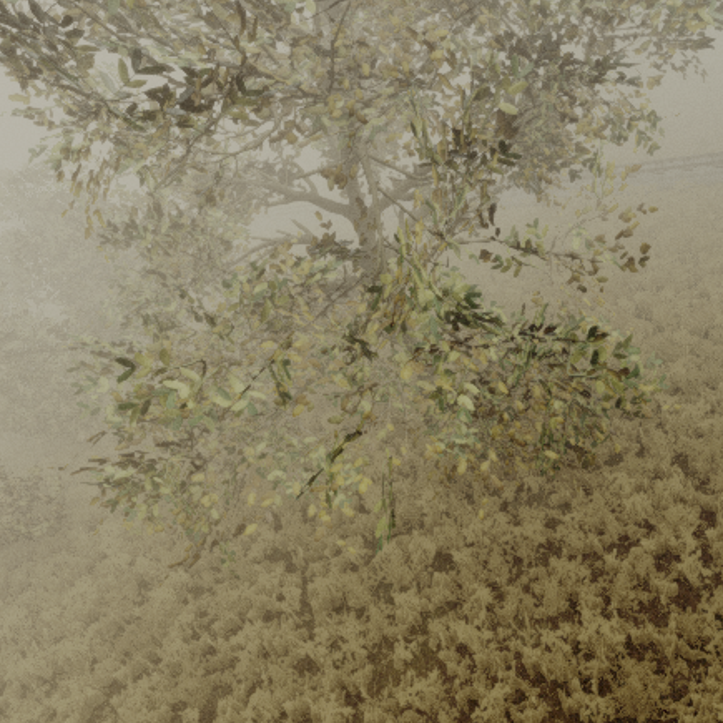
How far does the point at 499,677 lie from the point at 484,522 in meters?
2.57

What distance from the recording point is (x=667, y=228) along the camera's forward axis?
18316 mm

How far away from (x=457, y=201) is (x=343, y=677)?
6978mm

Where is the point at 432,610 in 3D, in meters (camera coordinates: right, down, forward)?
(1.20, 3.88, 8.81)

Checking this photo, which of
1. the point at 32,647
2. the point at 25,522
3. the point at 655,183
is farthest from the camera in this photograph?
the point at 655,183

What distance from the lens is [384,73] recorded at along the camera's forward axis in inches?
171

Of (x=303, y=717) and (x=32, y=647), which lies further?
(x=32, y=647)

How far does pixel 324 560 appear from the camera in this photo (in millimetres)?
10210

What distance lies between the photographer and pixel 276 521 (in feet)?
38.9

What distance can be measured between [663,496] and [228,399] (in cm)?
772

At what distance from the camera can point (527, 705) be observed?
7050mm

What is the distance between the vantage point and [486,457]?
9.56 meters

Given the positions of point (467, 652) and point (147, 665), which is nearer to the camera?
point (467, 652)

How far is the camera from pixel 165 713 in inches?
347

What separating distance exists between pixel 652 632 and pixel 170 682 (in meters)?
7.38

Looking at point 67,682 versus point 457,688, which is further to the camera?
point 67,682

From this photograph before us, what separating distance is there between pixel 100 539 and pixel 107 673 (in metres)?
3.66

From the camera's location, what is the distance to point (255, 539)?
11.4 meters

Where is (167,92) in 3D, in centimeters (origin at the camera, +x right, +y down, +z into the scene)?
(-146, -208, 405)

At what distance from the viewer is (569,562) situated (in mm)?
8506

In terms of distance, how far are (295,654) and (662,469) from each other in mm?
6994

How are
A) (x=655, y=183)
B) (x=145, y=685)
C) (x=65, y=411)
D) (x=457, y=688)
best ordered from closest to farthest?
(x=457, y=688), (x=145, y=685), (x=65, y=411), (x=655, y=183)

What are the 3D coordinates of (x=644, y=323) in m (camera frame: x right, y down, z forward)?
(7.49, -1.04, 13.22)
